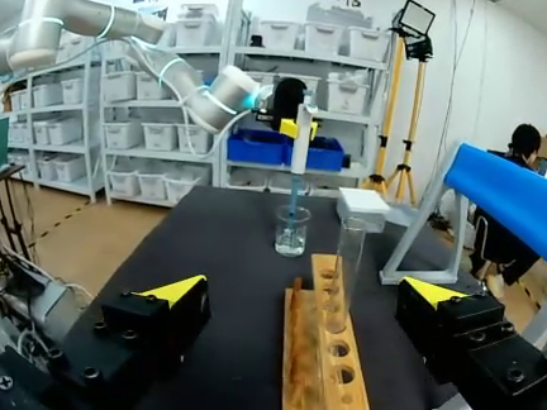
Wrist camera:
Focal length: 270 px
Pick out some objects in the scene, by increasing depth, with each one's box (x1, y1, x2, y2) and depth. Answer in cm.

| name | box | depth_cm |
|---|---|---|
| glass beaker | [324, 218, 367, 334] | 22.4 |
| glass beaker | [275, 205, 311, 257] | 48.8 |
| white box | [337, 187, 390, 233] | 61.8 |
| white storage bin | [103, 72, 137, 102] | 164.8 |
| white storage bin | [176, 16, 217, 48] | 166.9 |
| white storage bin | [348, 27, 390, 62] | 167.8 |
| white storage bin | [305, 23, 344, 57] | 171.5 |
| white storage bin | [258, 20, 301, 51] | 173.1 |
| white storage bin | [137, 75, 168, 100] | 174.9 |
| white storage bin | [327, 75, 368, 115] | 178.9 |
| blue plastic bin | [227, 129, 289, 166] | 185.8 |
| white storage bin | [104, 121, 143, 149] | 186.6 |
| white storage bin | [142, 123, 177, 152] | 190.3 |
| white storage bin | [177, 125, 211, 154] | 194.4 |
| white box | [106, 171, 141, 197] | 195.2 |
| white storage bin | [165, 166, 210, 204] | 195.2 |

